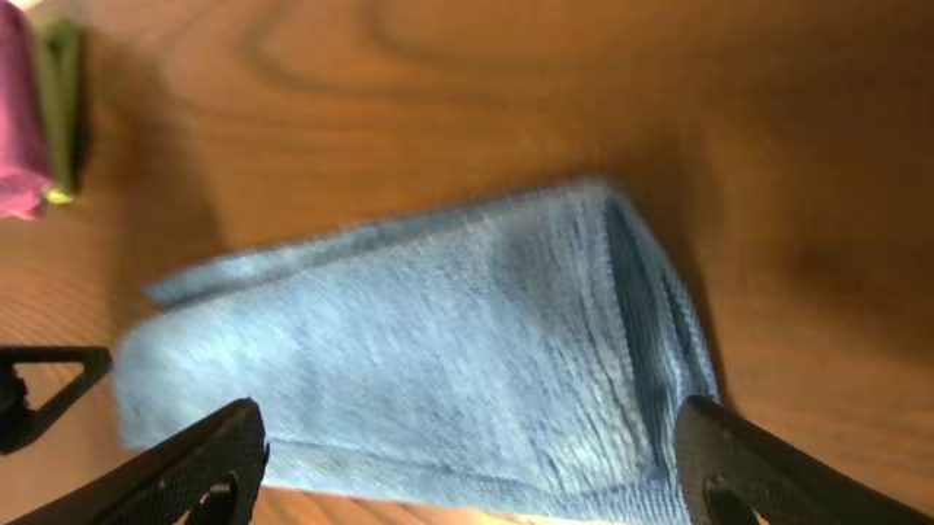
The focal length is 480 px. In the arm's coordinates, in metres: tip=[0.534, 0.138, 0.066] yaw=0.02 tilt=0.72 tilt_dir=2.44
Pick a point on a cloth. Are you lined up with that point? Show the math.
Cloth: pixel (461, 349)
Going straight down, the gripper lands at: (575, 376)
Gap right in the image ≈ -0.042 m
Gap up in the image ≈ 0.005 m
Image right, in the arm's axes = (cos(yaw), sin(yaw)) = (cos(0.02), sin(0.02)) = (1.000, 0.020)
Image up, in the arm's axes = (-sin(yaw), cos(yaw)) = (-0.020, 1.000)
Move = gap right × image right + gap up × image up = -0.042 × (1.000, 0.020) + 0.005 × (-0.020, 1.000) = (-0.042, 0.004) m
Target = tip + move = (0.534, 0.138) + (-0.042, 0.004) = (0.492, 0.142) m
Length of the move = √((-0.042)² + 0.004²) = 0.042 m
Lined up (within 0.02 m)? 0.042 ≥ 0.02, so no
